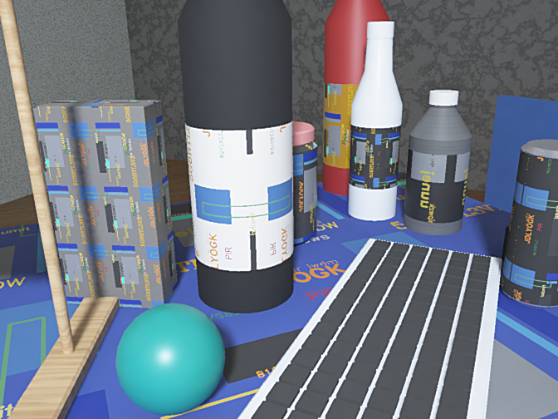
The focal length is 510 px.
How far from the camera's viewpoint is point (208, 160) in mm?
388

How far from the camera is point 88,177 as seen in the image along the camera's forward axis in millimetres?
400

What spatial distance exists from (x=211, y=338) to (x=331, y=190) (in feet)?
1.518

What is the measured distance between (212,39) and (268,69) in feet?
0.148

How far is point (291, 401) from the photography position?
300 millimetres

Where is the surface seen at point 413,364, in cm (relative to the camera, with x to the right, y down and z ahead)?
(8.9, 10.2, 33.7)

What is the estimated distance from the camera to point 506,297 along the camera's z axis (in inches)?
17.59

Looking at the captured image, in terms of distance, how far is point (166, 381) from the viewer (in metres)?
0.281

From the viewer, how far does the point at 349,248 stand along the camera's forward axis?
1.808 feet

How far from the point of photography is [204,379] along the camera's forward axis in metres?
0.292

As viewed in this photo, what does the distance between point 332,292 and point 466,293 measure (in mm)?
109

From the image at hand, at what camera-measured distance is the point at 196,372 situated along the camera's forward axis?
0.944 feet

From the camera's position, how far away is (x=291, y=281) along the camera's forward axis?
1.472 ft

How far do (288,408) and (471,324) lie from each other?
0.526ft

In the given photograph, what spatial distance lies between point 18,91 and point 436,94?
0.417m

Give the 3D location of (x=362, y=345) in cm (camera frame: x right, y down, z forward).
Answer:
(5.8, 9.5, 35.4)

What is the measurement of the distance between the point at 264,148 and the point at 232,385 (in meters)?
0.172

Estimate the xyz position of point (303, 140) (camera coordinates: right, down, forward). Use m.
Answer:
(0.025, -0.071, 0.522)
